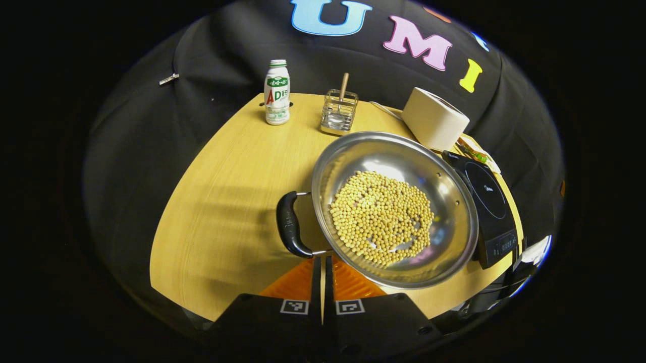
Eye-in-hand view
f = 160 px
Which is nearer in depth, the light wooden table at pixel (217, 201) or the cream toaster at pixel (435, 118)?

light wooden table

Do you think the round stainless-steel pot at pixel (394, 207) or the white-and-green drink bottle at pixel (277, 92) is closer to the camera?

round stainless-steel pot

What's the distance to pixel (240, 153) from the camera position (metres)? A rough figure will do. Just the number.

0.30

